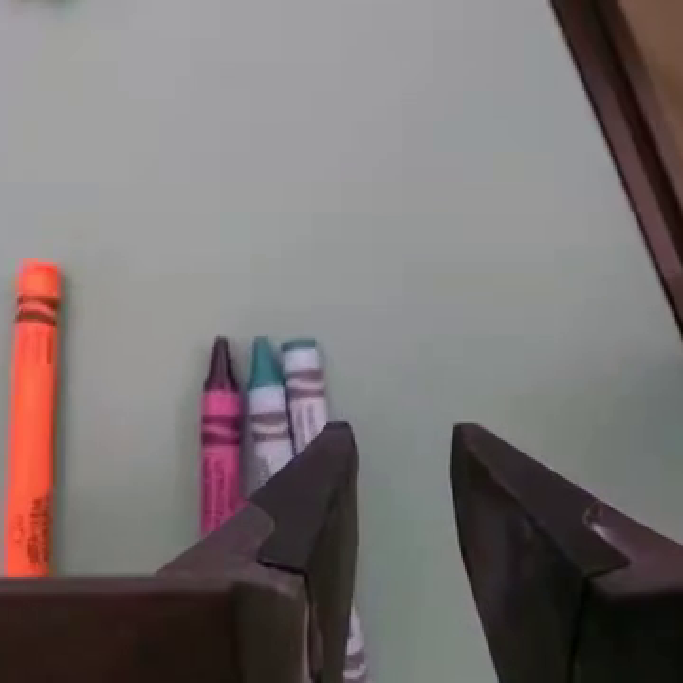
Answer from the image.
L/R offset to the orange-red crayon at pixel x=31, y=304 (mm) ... left 86
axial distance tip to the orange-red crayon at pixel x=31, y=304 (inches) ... 1.8
